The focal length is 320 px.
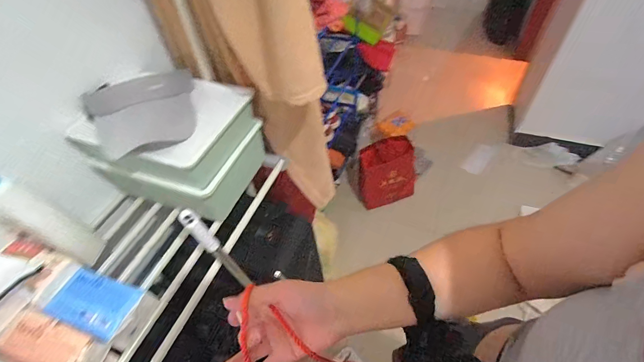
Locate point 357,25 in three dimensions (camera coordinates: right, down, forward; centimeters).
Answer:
(18.3, -79.2, 163.1)

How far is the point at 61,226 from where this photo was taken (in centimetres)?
61.2

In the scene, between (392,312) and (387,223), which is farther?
(387,223)

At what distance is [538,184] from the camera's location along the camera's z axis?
2071 millimetres

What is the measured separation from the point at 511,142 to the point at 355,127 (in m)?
1.098

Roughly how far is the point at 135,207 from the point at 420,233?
1400mm

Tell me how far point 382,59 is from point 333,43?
1.160 feet

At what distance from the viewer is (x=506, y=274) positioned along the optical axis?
1.008 feet

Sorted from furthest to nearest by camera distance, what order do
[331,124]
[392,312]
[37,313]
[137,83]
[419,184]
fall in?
[419,184] > [331,124] > [137,83] > [37,313] > [392,312]

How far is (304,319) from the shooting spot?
1.040 feet

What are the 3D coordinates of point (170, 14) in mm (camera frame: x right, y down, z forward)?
(-337, -369, 709)

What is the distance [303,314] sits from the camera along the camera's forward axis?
318 mm

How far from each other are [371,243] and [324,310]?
130.2 centimetres

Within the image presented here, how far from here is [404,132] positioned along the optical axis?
2.201m

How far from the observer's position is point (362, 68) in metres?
1.853

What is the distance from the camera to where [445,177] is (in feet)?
6.471

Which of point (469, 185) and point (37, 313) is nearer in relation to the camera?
point (37, 313)

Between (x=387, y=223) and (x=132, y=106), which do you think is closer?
(x=132, y=106)

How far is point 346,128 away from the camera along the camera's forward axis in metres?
2.006

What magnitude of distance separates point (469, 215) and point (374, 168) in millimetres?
677

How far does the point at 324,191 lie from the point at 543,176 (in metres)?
1.831

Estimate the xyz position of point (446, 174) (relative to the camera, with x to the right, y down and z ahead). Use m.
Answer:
(0.768, -0.040, 1.977)

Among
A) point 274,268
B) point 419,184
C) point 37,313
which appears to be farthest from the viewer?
point 419,184
